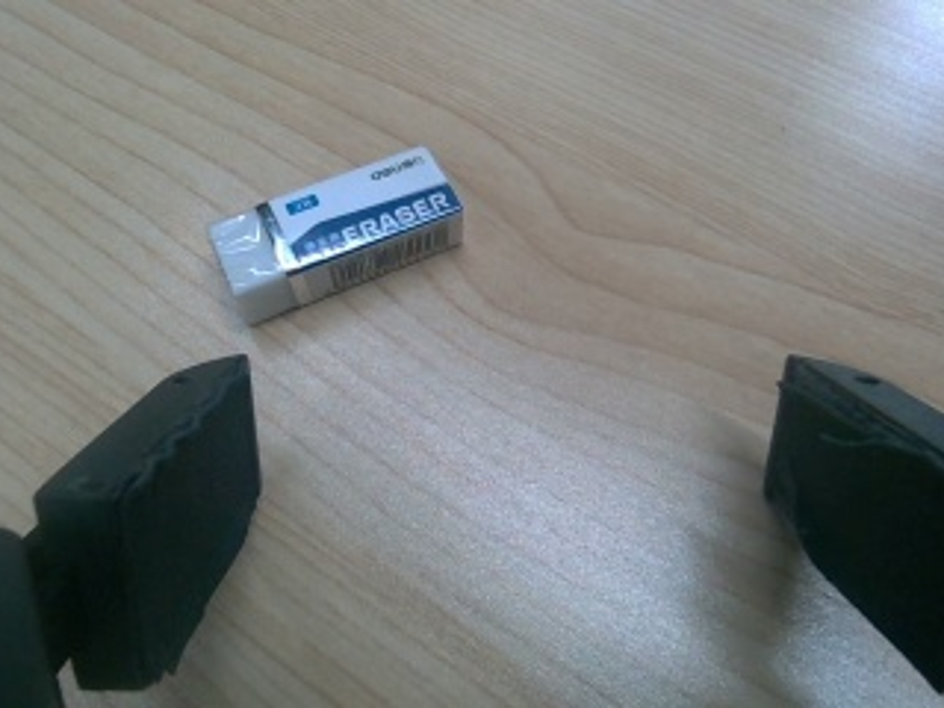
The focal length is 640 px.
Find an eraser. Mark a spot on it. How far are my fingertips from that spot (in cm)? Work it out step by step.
Where the fingertips would meet: at (506, 390), depth ≈ 11.2 cm
Eraser: at (320, 240), depth ≈ 11.4 cm
Forward = object depth - fingertip depth = 11.4 - 11.2 = 0.2 cm
Right of the fingertips ≈ -3.3 cm
Down from the fingertips ≈ -2.7 cm
Straight-line distance = √(forward² + right² + down²) = √(0.2² + (-3.3)² + (-2.7)²) = 4.3 cm
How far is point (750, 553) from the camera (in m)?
0.099
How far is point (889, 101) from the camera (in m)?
0.144
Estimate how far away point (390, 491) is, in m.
0.103
